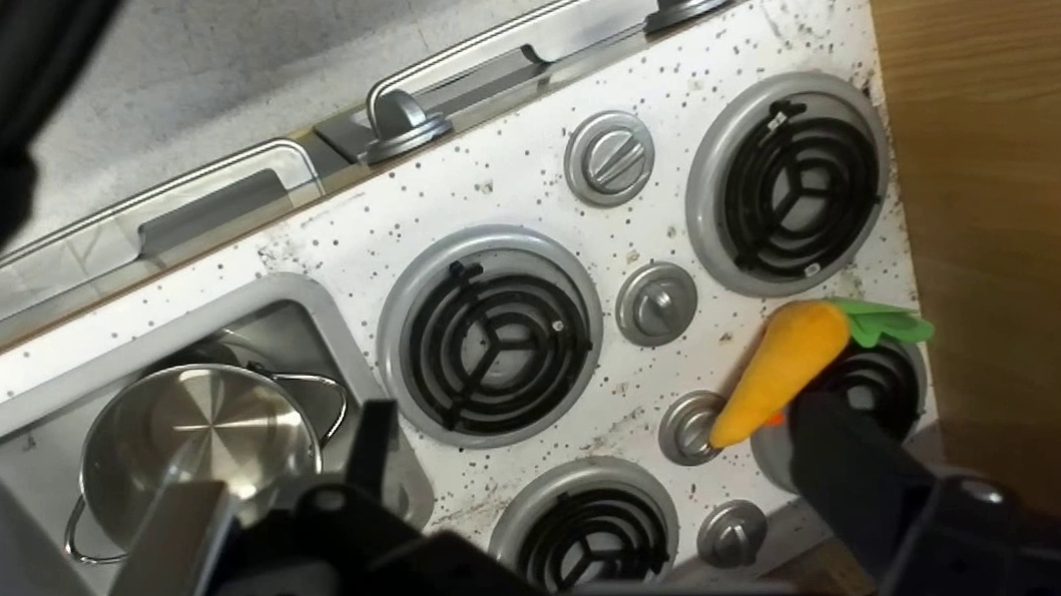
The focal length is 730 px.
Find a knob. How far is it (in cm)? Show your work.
Position in the image: (686, 427)
Edges: (660, 425), (711, 429)
Size in pixels = √((711 - 660)² + (429 - 425)²) = 51 px
Real size ≈ 3.5 cm
Depth = focal length × real size / size in pixels = 730 × 3.5 / 51 = 50.1 cm
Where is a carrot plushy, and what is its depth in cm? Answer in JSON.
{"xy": [777, 373], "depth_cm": 47.1}
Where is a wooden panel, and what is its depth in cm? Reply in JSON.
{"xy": [1018, 229], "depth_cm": 40.1}
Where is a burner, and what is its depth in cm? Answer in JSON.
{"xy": [893, 379], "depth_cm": 49.2}
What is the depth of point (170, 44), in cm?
88.1
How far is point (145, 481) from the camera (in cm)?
45.4
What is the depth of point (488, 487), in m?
0.485
